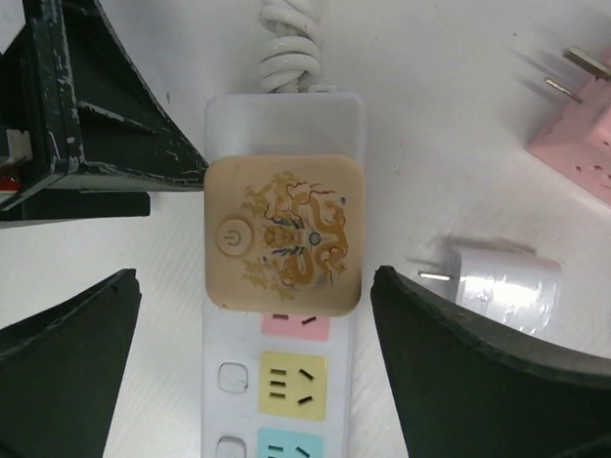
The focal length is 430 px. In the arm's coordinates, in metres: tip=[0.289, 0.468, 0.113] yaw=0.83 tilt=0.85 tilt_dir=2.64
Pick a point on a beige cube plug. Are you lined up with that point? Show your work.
Beige cube plug: at (283, 199)
Where the gripper would land if lowered straight down: (255, 271)
Error right in the picture: about 0.010 m
Error up in the picture: about 0.026 m
Picture right, in the arm's axes = (cos(yaw), sin(yaw)) = (cos(0.83), sin(0.83)) = (0.675, 0.738)
Picture up, in the arm's axes = (-sin(yaw), cos(yaw)) = (-0.738, 0.675)
Move = error right * picture right + error up * picture up = 0.010 * (0.675, 0.738) + 0.026 * (-0.738, 0.675) = (-0.012, 0.025) m
Target = tip + move = (0.289, 0.468) + (-0.012, 0.025) = (0.277, 0.493) m
Length of the move = sqrt((-0.012)^2 + 0.025^2) = 0.028 m
Lined up (within 0.02 m)? 0.028 >= 0.02, so no
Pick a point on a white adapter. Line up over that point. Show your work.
White adapter: at (506, 279)
Where the gripper would land if lowered straight down: (255, 271)
Error right in the picture: about 0.098 m
Error up in the picture: about -0.011 m
Picture right, in the arm's axes = (cos(yaw), sin(yaw)) = (cos(0.83), sin(0.83)) = (0.675, 0.738)
Picture up, in the arm's axes = (-sin(yaw), cos(yaw)) = (-0.738, 0.675)
Move = error right * picture right + error up * picture up = 0.098 * (0.675, 0.738) + (-0.011) * (-0.738, 0.675) = (0.074, 0.065) m
Target = tip + move = (0.289, 0.468) + (0.074, 0.065) = (0.363, 0.533) m
Length of the move = sqrt(0.074^2 + 0.065^2) = 0.098 m
Lined up already (within 0.02 m)? 0.098 >= 0.02, so no
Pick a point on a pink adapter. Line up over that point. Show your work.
Pink adapter: at (604, 145)
Where the gripper would land if lowered straight down: (255, 271)
Error right in the picture: about 0.118 m
Error up in the picture: about 0.044 m
Picture right, in the arm's axes = (cos(yaw), sin(yaw)) = (cos(0.83), sin(0.83)) = (0.675, 0.738)
Picture up, in the arm's axes = (-sin(yaw), cos(yaw)) = (-0.738, 0.675)
Move = error right * picture right + error up * picture up = 0.118 * (0.675, 0.738) + 0.044 * (-0.738, 0.675) = (0.047, 0.117) m
Target = tip + move = (0.289, 0.468) + (0.047, 0.117) = (0.336, 0.585) m
Length of the move = sqrt(0.047^2 + 0.117^2) = 0.126 m
Lined up already (within 0.02 m)? 0.126 >= 0.02, so no
